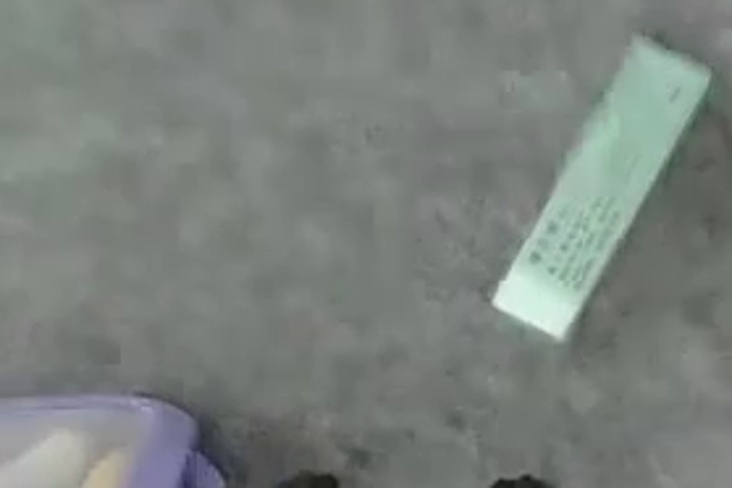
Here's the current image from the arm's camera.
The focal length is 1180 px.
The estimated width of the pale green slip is 2cm.
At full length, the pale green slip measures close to 7cm.
